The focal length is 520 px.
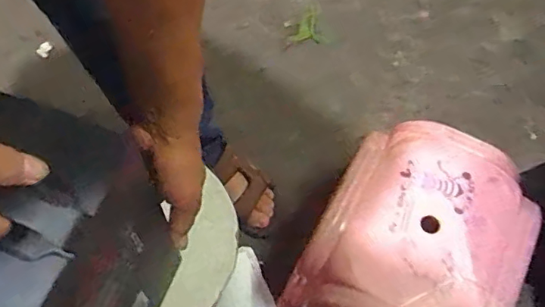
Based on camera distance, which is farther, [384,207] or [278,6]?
[278,6]

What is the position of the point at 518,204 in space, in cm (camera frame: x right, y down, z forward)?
(33.5, 6.9, 75.5)

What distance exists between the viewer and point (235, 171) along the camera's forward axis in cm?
93.8

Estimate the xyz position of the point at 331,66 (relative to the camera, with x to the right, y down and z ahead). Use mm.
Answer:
(126, -189, 1149)

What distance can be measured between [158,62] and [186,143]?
75 millimetres

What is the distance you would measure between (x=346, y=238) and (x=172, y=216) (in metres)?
0.333

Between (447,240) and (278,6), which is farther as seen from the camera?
(278,6)

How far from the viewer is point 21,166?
316mm

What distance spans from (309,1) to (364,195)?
23.48 inches

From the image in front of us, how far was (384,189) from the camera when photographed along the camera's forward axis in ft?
2.454

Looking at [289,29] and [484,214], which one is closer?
[484,214]

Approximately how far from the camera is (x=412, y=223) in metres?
0.726

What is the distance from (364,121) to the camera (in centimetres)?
109.7

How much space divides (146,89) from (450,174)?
0.503 metres

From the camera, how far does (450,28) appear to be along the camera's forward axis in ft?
4.016

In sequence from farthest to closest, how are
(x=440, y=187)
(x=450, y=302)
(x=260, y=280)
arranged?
1. (x=260, y=280)
2. (x=440, y=187)
3. (x=450, y=302)

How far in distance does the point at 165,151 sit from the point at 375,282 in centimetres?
37.8

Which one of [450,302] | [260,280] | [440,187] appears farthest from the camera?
[260,280]

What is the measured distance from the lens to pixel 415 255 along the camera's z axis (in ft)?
2.306

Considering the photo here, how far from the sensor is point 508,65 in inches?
43.73

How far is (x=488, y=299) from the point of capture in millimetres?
693

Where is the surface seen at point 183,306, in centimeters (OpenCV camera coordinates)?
(-10.8, 18.5, 62.8)

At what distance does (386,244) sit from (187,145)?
383 mm
